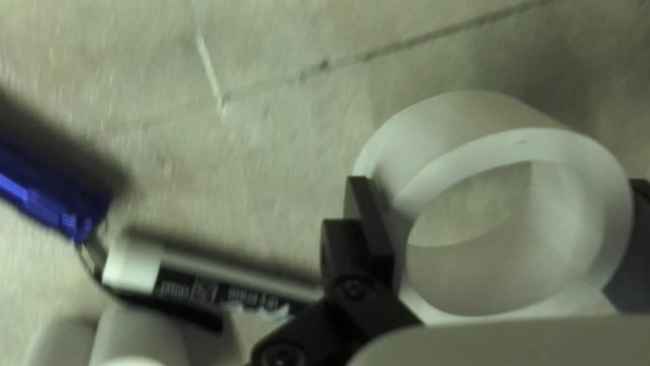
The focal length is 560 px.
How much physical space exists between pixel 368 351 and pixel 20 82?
0.528ft

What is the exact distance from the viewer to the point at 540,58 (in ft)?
0.744

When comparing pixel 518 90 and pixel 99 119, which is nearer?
pixel 99 119

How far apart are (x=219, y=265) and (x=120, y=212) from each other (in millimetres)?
43

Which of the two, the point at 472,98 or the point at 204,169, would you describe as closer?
the point at 472,98

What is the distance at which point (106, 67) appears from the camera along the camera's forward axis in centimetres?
18.7

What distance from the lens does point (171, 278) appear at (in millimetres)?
202

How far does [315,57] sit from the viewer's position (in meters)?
0.204

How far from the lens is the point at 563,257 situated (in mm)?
167

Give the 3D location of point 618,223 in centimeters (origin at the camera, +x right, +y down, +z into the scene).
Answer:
(7.5, 1.1, 15.5)

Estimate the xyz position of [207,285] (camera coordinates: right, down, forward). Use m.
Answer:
(-0.045, 0.039, 0.207)

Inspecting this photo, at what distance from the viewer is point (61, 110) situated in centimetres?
18.8

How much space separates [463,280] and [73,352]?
142 millimetres

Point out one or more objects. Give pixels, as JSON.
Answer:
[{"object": "white ring", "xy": [477, 117]}]

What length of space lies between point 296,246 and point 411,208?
0.310 ft

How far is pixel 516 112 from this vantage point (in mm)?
149

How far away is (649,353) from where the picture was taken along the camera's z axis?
8.2 centimetres

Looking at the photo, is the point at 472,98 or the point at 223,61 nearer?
the point at 472,98
